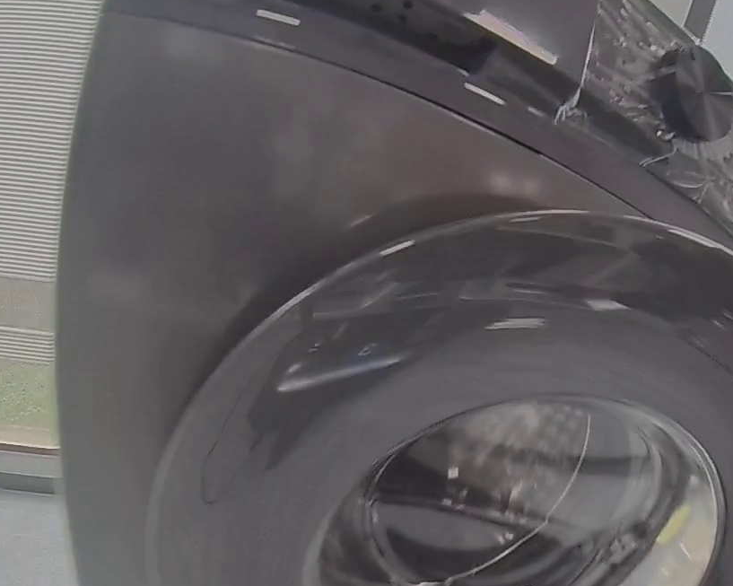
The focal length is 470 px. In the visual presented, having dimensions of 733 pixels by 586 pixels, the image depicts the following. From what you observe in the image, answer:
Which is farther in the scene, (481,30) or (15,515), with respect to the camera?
(15,515)

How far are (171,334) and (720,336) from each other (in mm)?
274

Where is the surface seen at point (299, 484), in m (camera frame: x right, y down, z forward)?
(-0.035, 0.092, 0.217)

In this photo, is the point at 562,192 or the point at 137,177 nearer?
the point at 137,177

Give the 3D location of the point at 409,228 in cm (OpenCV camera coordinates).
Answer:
(2.0, -3.1, 23.0)

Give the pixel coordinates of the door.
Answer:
(512, 529)

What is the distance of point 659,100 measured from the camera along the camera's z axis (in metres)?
0.233

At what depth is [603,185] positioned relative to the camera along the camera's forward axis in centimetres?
24.4

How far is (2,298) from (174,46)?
816mm

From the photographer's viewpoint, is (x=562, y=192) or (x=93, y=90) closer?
(x=93, y=90)

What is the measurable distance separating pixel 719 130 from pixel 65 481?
426 millimetres

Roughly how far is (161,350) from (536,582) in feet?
1.278

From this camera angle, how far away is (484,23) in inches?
8.00

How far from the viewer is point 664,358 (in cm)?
21.2

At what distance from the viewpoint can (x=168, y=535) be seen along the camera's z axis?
21.0 centimetres

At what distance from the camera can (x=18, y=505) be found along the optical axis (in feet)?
2.402

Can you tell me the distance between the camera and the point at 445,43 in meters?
0.209

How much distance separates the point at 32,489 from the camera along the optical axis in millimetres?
770
